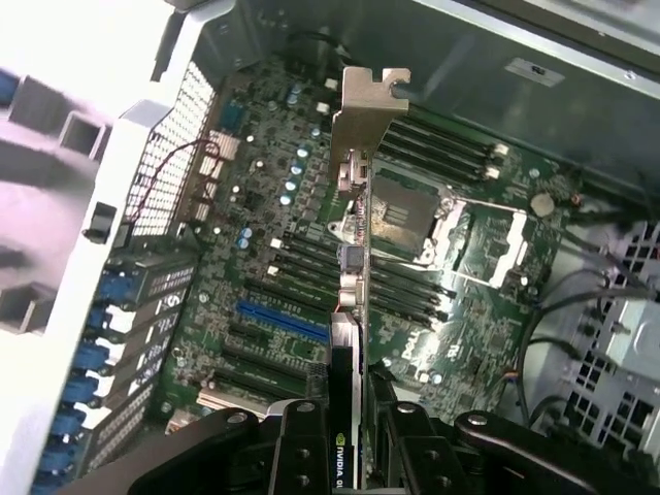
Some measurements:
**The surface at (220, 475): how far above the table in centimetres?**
26.7 cm

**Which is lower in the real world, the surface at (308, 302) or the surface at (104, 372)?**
the surface at (308, 302)

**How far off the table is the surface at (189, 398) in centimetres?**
1.5 cm

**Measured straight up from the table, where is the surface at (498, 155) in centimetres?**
3.3 cm

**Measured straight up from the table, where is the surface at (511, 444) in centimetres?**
27.1 cm

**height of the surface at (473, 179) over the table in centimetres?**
2.0 cm

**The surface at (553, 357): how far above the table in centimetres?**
0.0 cm

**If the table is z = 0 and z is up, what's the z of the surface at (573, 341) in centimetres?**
0.0 cm

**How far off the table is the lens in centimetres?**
35.8 cm

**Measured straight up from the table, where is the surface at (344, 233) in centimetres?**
1.8 cm

